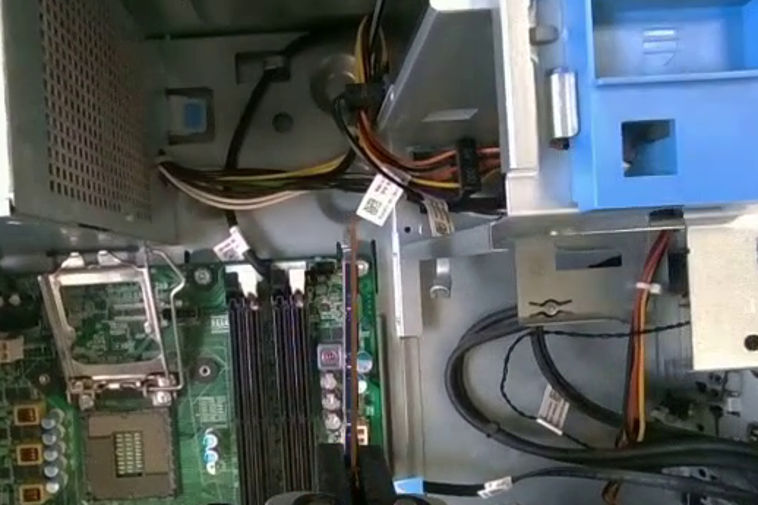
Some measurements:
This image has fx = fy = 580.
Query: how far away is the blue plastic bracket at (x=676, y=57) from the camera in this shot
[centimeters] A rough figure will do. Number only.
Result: 12
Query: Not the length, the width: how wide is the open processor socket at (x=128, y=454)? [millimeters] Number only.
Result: 39
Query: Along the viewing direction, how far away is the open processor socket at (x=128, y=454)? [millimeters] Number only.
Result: 265
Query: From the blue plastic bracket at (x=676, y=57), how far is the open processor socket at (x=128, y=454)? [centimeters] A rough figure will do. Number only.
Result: 25
